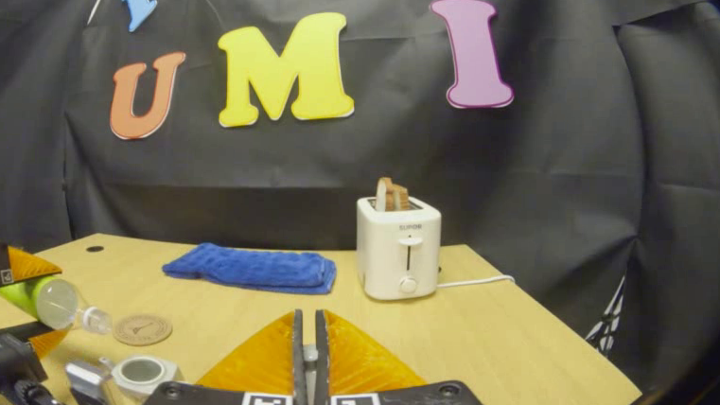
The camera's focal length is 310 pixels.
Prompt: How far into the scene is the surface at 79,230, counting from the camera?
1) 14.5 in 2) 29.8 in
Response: 2)

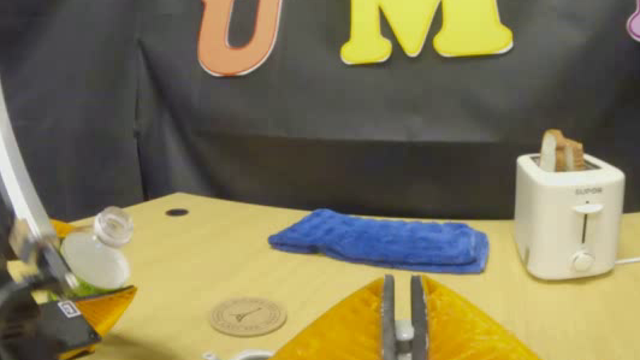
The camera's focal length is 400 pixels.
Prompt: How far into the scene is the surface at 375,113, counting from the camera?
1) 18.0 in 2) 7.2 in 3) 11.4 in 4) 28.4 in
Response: 4)

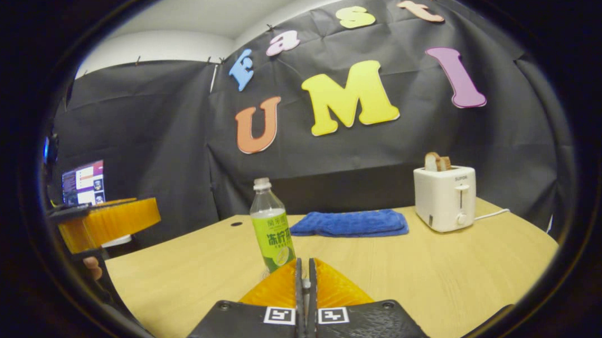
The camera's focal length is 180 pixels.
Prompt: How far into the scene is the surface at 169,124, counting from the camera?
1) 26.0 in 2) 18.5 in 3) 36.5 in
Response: 3)

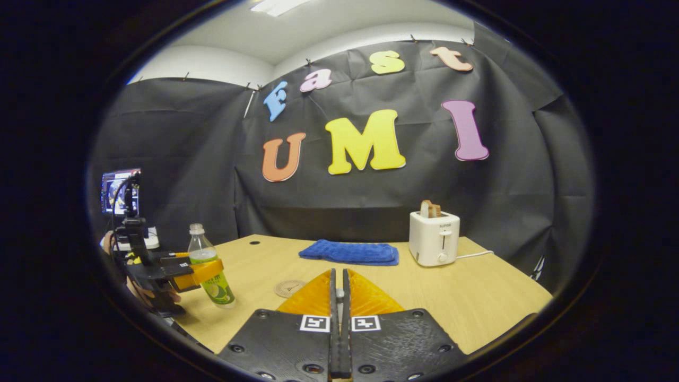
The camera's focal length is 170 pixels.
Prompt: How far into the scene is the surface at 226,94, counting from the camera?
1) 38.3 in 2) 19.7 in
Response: 1)

